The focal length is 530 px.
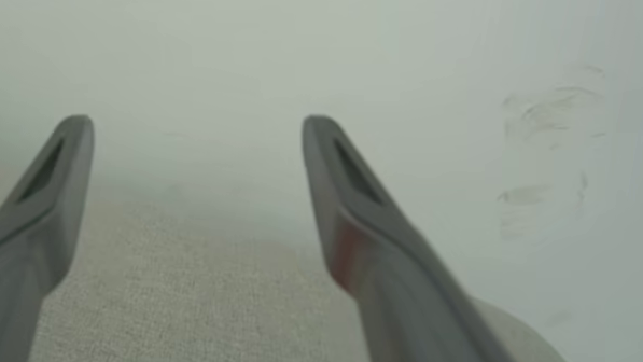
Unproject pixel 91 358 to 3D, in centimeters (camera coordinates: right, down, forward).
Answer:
(-12.3, 9.7, 28.1)

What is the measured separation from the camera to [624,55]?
54.5 centimetres

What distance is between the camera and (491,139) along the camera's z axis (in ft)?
1.92

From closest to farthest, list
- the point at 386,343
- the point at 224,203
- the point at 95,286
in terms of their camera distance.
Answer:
the point at 386,343 < the point at 95,286 < the point at 224,203

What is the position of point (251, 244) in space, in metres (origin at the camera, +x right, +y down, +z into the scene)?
(-0.056, 0.049, 0.432)

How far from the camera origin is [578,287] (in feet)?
2.25

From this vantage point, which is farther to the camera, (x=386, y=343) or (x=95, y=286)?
(x=95, y=286)

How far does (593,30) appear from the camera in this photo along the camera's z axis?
0.53m

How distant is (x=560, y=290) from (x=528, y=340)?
0.23 meters

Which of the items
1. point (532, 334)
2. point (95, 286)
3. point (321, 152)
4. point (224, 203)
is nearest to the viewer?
point (321, 152)

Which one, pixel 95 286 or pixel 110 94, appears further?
pixel 110 94

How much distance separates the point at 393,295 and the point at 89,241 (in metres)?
0.32

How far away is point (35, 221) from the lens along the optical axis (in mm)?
74

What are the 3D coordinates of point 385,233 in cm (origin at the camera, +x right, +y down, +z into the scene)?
(0.9, 0.7, 8.5)

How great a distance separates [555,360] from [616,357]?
1.056 ft

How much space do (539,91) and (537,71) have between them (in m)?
0.02

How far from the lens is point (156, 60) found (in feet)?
1.70

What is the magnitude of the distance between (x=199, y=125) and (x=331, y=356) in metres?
0.29

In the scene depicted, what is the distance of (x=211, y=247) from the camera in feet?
1.33

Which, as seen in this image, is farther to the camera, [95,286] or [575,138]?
[575,138]

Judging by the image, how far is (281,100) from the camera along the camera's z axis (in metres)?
0.55

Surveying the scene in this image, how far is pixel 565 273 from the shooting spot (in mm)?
675

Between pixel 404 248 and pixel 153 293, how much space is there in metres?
0.29
